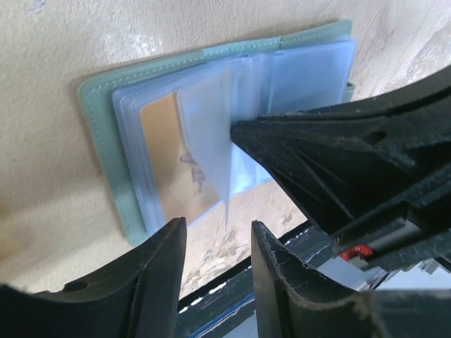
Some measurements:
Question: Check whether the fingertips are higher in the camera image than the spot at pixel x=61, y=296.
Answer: Yes.

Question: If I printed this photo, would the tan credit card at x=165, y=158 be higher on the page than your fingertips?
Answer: Yes.

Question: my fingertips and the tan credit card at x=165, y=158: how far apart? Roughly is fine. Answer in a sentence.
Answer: Right now, the tan credit card at x=165, y=158 is 5 cm from the gripper tips.

